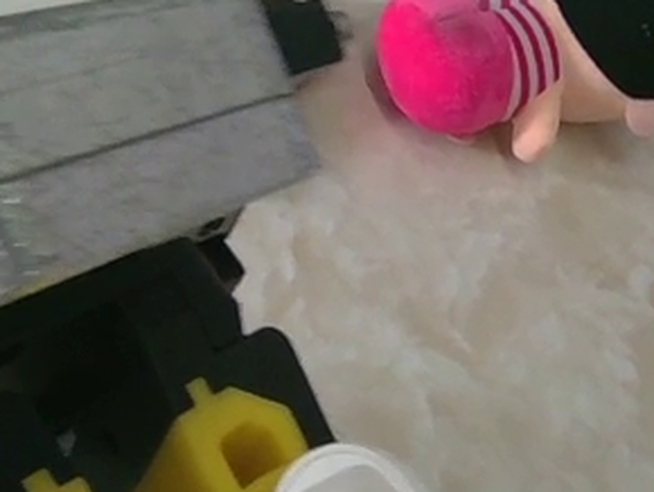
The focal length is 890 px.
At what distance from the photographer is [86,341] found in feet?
0.489

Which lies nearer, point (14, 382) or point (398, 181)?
point (14, 382)

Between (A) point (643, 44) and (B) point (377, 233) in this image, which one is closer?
(B) point (377, 233)

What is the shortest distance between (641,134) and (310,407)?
1.306 ft

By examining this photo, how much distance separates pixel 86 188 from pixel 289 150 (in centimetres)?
2.3

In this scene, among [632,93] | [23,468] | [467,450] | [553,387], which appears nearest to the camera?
[23,468]

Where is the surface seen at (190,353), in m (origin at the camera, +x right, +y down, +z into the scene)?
(-0.022, 0.017, 0.145)

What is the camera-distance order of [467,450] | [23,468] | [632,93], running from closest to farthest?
[23,468] < [467,450] < [632,93]

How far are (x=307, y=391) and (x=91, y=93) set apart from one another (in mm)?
84

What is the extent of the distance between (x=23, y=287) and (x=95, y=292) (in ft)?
0.213

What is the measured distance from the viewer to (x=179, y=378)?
142 mm

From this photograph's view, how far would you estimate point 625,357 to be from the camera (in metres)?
0.432

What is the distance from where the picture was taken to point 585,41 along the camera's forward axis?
1.528 ft

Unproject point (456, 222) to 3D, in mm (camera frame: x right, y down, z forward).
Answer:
(67, -12, 454)

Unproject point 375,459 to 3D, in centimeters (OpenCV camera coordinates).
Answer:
(0.7, 3.2, 13.2)

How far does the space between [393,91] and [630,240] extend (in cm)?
15.5

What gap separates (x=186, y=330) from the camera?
146mm

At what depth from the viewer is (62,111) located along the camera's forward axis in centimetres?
7.9

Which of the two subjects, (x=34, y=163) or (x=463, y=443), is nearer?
(x=34, y=163)

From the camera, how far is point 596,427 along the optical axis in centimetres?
40.3

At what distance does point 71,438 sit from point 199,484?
42mm

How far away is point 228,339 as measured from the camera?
0.490ft

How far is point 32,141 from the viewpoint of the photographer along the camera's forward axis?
0.078m
